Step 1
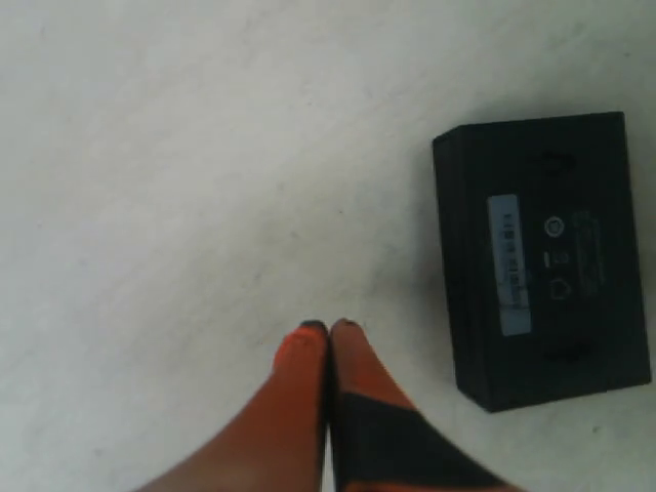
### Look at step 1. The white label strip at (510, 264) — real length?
0.039 metres

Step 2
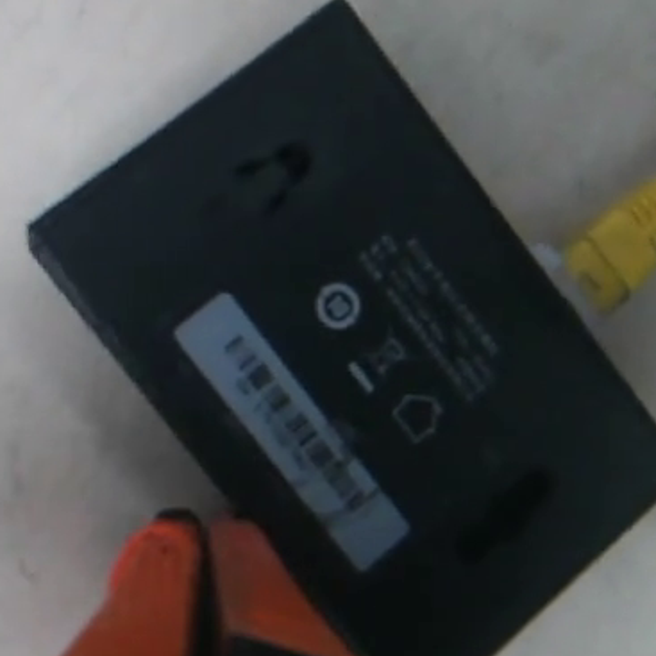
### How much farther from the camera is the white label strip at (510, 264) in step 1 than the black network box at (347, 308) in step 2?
0.031 metres

